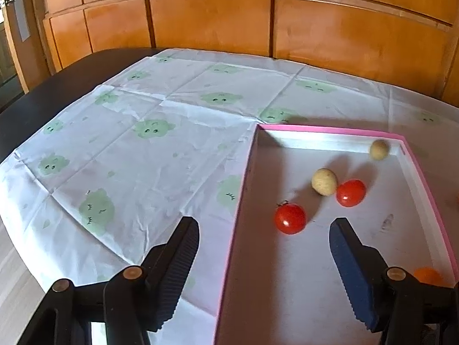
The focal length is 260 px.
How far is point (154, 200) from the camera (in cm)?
25.5
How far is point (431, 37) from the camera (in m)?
0.40
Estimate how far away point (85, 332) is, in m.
0.05
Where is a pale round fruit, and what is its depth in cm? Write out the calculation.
Position in the image: (325, 182)
Opposite edges: (312, 175), (336, 187)
Apparent span = sqrt((336 - 312)^2 + (187 - 175)^2) = 27 px
Actual span: about 2.6 cm
Distance from the camera = focal length * actual span / apparent span = 260 * 2.6 / 27 = 25.0 cm
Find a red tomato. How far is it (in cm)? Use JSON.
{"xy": [350, 192], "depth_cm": 23.4}
